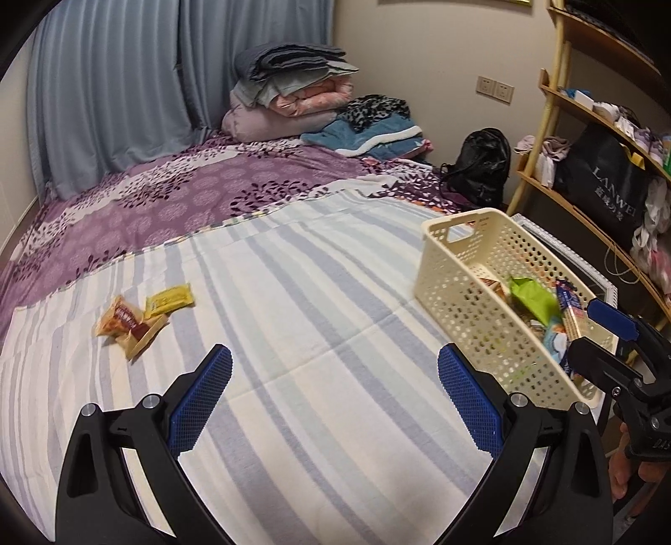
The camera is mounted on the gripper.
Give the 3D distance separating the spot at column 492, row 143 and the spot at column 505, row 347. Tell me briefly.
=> Around 89.2 cm.
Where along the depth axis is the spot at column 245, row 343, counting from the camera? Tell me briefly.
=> Approximately 28.4 cm.
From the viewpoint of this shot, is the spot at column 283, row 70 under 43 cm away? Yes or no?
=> no
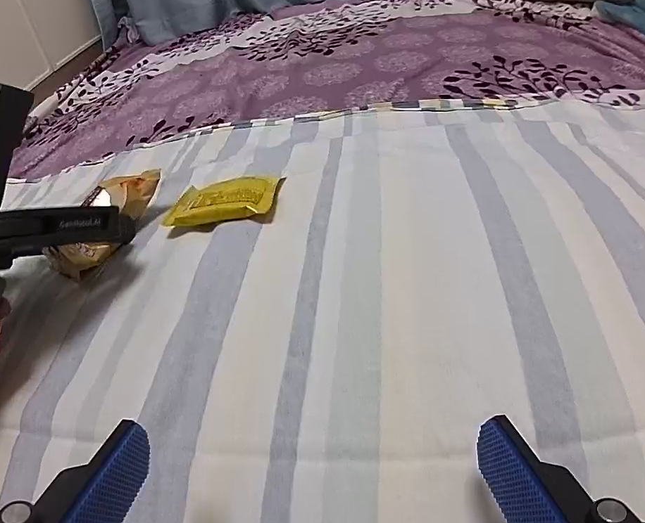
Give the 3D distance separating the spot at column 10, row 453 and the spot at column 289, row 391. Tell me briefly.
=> Around 16.0 cm.
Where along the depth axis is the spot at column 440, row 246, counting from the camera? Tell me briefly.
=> Approximately 22.1 cm.
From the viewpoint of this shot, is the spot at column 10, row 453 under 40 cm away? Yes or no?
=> yes
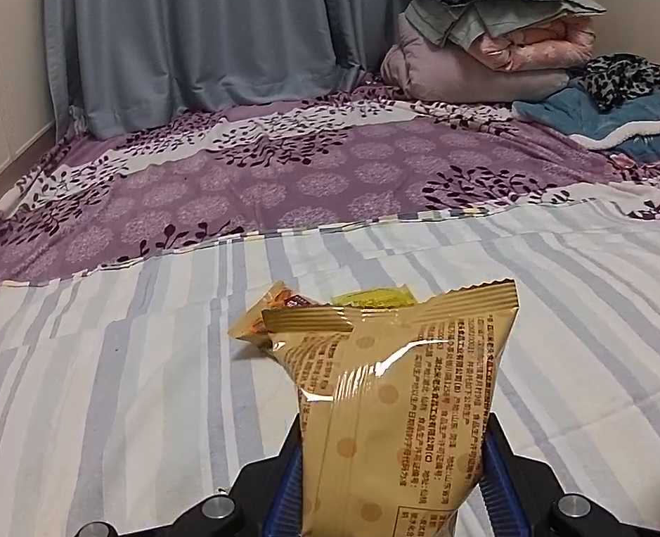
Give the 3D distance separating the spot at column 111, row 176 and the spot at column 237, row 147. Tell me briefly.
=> Around 32.4 cm.
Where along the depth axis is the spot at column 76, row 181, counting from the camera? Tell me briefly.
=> Approximately 98.1 cm.
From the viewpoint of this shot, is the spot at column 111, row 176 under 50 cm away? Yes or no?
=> no
